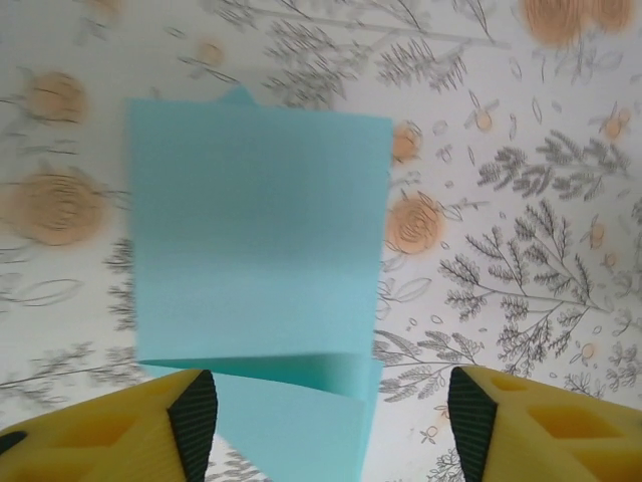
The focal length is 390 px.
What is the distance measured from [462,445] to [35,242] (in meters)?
0.153

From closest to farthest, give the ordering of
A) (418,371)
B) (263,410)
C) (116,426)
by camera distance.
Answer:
(116,426) → (263,410) → (418,371)

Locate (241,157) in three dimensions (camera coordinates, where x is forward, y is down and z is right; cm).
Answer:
(16.0, -3.5, -3.4)

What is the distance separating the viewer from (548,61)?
0.205 metres

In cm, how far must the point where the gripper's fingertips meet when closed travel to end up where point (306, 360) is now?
8.1

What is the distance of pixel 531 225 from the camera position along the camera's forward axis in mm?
208

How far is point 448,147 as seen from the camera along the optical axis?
190mm

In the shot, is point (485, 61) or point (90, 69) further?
point (485, 61)

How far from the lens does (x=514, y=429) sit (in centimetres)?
6.3

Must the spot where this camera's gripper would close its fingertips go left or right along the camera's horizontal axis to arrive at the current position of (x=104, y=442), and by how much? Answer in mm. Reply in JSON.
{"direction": "left", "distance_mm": 42}

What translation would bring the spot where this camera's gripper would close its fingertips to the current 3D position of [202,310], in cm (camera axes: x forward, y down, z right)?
(6.6, -0.6, -5.2)

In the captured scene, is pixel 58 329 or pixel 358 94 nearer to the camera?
pixel 58 329

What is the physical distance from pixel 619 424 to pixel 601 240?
0.199m

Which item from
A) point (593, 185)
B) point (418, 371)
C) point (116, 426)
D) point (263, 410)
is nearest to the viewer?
point (116, 426)

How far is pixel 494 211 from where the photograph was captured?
0.200 metres

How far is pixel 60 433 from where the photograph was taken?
64 mm

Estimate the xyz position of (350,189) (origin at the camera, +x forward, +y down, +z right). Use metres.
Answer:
(0.172, -0.023, 0.011)

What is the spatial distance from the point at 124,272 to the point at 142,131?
0.180 ft

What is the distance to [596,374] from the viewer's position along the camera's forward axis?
9.06 inches

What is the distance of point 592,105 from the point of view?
216mm

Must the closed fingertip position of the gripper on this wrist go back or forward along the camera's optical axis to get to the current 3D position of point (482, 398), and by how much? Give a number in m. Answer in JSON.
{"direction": "back", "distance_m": 0.018}

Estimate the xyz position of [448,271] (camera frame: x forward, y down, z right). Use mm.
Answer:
(194, 15, 62)

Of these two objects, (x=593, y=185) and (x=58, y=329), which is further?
(x=593, y=185)

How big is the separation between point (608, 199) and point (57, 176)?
27.5 cm

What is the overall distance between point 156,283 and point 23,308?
0.151 feet

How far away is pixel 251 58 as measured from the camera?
0.159 meters
